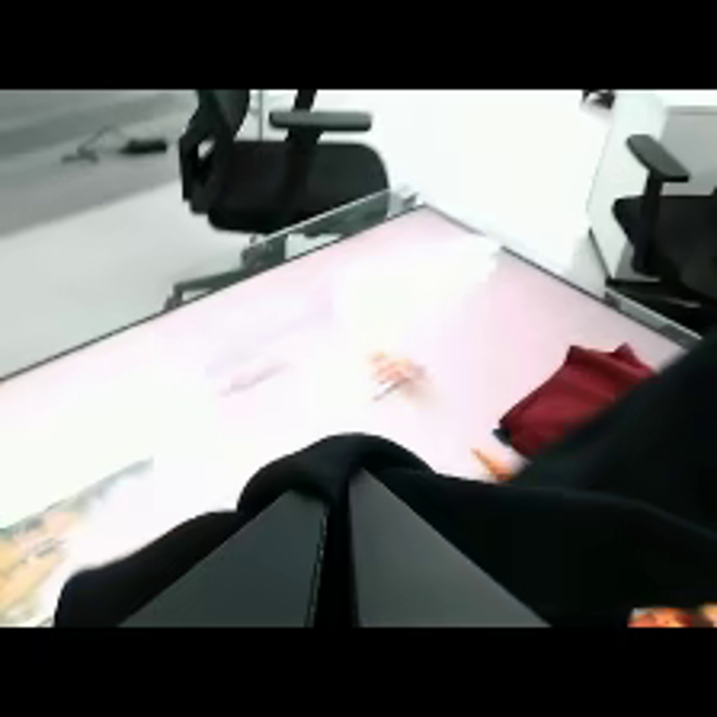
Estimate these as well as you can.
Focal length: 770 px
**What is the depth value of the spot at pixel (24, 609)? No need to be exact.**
Estimated at 76 centimeters.

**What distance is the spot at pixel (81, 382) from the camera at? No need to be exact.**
Estimated at 101 centimeters.

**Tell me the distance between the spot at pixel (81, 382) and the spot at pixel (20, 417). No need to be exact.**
9 centimeters or so.

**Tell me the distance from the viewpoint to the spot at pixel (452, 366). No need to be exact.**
106 centimeters from the camera.

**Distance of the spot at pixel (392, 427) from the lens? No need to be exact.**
97 centimeters from the camera.

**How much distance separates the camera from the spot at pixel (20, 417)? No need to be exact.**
I'd say 95 centimeters.

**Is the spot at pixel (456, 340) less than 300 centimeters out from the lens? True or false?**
true

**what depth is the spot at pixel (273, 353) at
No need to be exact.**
Estimated at 106 centimeters.

